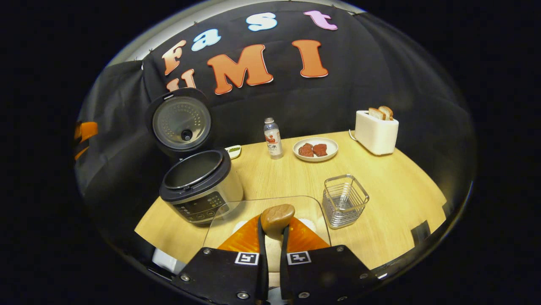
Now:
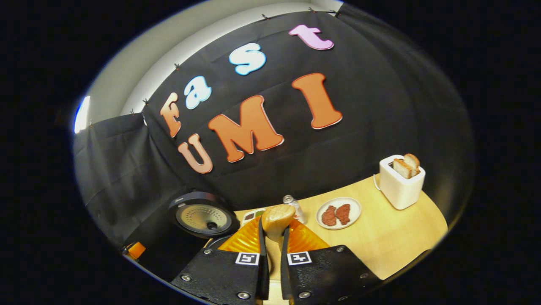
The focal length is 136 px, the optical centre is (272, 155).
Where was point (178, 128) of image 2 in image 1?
[175, 67]
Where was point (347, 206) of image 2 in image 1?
[323, 145]
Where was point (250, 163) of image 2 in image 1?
[236, 97]
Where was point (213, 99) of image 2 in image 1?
[219, 44]
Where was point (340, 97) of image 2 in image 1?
[330, 61]
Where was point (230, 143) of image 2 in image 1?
[223, 77]
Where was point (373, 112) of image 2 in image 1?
[356, 78]
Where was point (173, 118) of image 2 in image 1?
[174, 59]
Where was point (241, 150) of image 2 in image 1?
[230, 83]
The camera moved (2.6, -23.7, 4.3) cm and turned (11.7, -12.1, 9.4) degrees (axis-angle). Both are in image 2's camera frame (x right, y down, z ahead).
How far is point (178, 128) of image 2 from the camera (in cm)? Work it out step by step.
In image 1: (175, 67)
Lens distortion: too large to triangulate
Depth: about 73.9 cm
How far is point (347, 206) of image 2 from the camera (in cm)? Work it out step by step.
In image 1: (323, 145)
Lens distortion: too large to triangulate
Depth: about 47.5 cm
